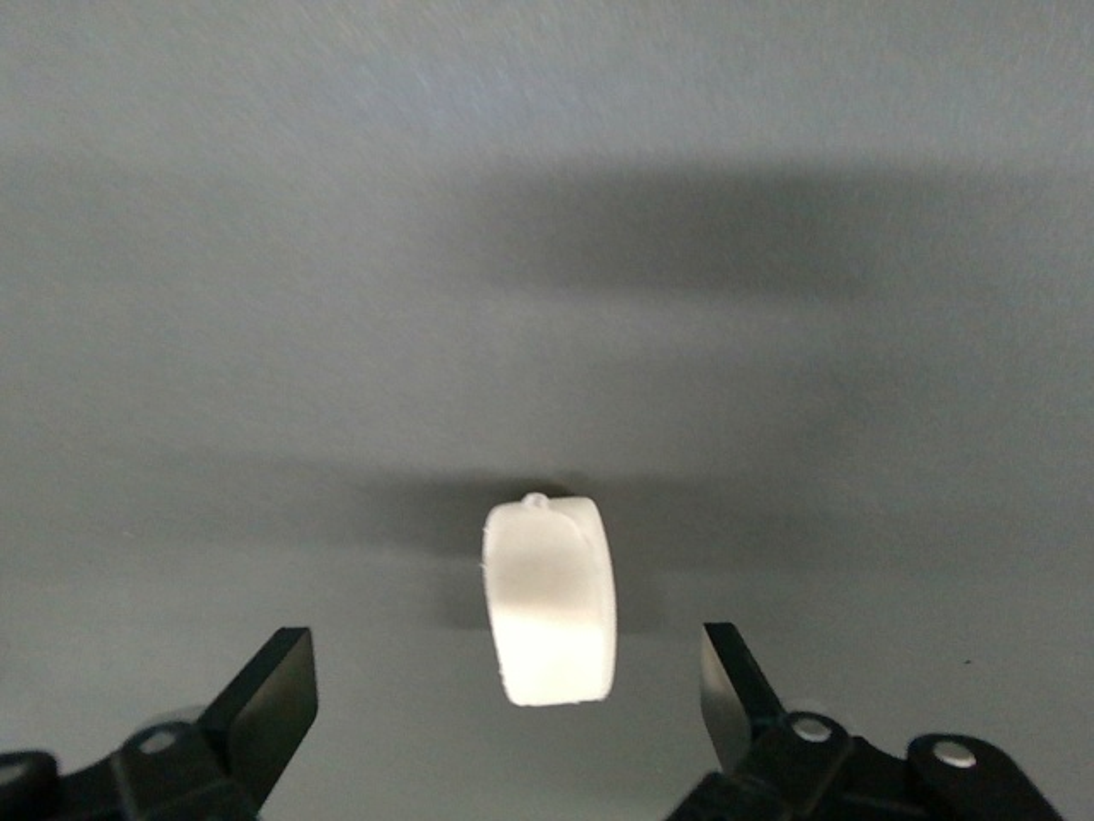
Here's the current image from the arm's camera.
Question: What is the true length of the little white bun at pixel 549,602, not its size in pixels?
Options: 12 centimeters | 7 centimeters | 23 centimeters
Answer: 7 centimeters

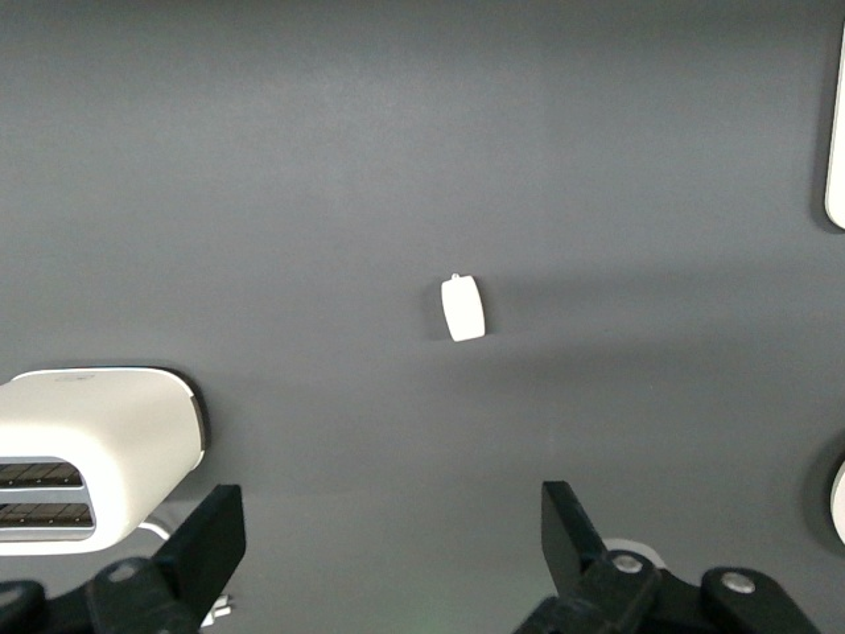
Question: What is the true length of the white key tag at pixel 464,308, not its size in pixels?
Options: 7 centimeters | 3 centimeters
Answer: 7 centimeters

